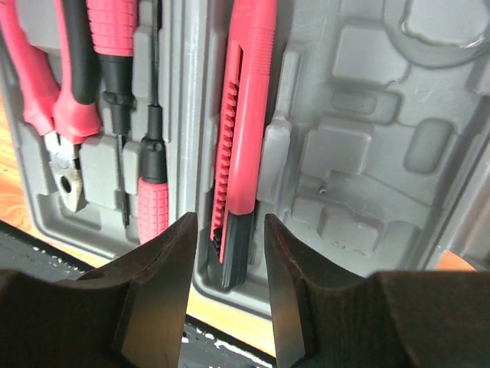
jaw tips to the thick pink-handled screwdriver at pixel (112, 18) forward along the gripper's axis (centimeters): 6
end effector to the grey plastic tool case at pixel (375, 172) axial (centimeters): 1
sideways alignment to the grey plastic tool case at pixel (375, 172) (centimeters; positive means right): +7
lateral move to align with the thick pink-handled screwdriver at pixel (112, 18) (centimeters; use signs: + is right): -5
